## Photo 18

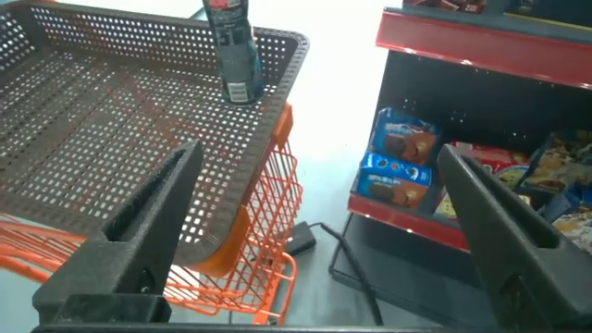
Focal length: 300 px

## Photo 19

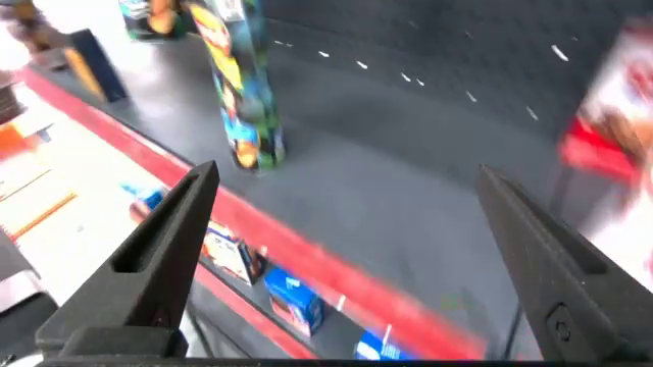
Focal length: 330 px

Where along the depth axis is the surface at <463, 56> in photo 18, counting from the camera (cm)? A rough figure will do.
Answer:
37
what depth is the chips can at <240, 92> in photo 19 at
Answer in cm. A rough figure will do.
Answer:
31
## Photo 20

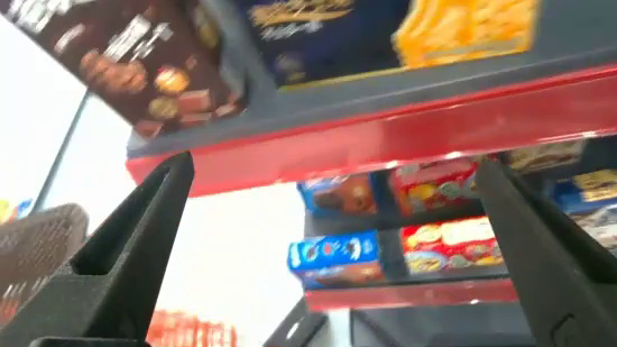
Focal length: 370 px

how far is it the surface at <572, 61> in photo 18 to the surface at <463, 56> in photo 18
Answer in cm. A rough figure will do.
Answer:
11
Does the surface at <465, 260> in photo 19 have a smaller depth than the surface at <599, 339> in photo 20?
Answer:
no
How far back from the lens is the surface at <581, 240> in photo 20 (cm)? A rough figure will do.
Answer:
9
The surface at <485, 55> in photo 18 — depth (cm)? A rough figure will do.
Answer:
36
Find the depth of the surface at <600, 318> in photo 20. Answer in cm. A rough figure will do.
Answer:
7
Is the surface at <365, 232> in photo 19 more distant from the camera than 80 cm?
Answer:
no
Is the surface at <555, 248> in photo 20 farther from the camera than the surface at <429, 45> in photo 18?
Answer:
no
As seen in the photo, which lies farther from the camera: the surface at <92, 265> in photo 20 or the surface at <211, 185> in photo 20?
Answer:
surface at <211, 185> in photo 20
